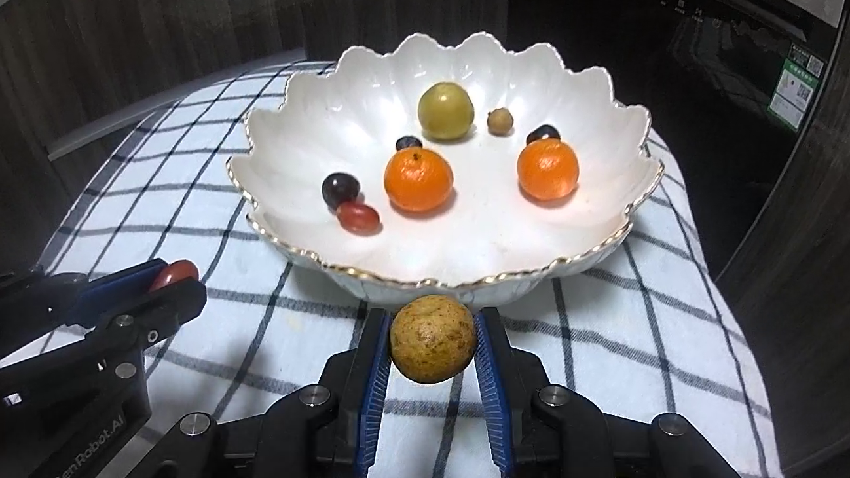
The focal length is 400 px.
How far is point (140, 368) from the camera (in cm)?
9.2
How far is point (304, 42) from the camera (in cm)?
67.5
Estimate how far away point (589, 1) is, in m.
0.532
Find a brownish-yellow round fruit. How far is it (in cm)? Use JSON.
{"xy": [431, 331], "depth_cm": 10.7}
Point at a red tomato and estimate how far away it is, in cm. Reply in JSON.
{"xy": [181, 269], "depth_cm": 14.7}
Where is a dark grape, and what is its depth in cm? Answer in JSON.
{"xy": [340, 186], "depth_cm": 27.5}
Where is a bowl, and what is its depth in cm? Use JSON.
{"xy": [482, 251], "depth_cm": 25.4}
